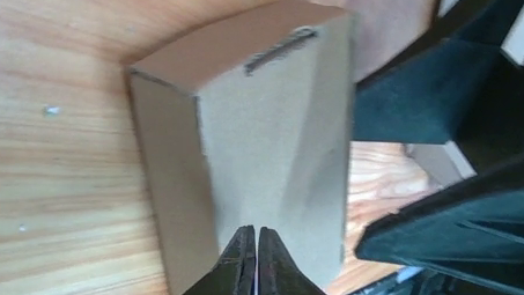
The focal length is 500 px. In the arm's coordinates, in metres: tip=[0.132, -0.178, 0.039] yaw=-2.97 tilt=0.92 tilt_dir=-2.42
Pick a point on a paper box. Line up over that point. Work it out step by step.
Paper box: pixel (258, 138)
Where the gripper would land: (225, 221)
Gap right in the picture ≈ 0.014 m
Gap up in the picture ≈ 0.024 m
Picture right, in the arm's axes = (cos(yaw), sin(yaw)) = (cos(-2.97), sin(-2.97)) = (-0.985, -0.171)
Picture up, in the arm's axes = (-sin(yaw), cos(yaw)) = (0.171, -0.985)
Move = gap right × picture right + gap up × picture up = 0.014 × (-0.985, -0.171) + 0.024 × (0.171, -0.985) = (-0.010, -0.026) m
Goal = tip + move = (0.132, -0.178) + (-0.010, -0.026) = (0.122, -0.204) m
Distance to move = √((-0.010)² + (-0.026)²) = 0.028 m
Lined up already (within 0.02 m)? 0.028 ≥ 0.02, so no
